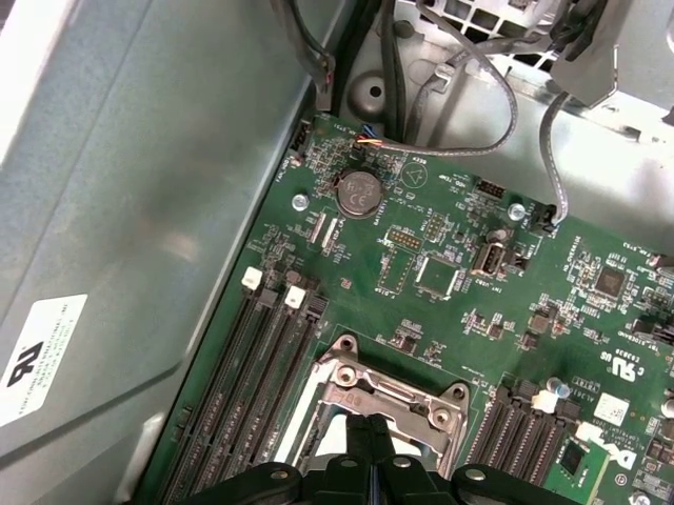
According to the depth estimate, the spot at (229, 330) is 0.195m from the camera.
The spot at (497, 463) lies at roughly 0.186m from the camera.
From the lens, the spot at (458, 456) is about 0.189m away.
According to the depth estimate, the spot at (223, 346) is 0.192m from the camera.
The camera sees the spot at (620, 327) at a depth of 0.190m.
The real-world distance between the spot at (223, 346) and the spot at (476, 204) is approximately 0.135m.
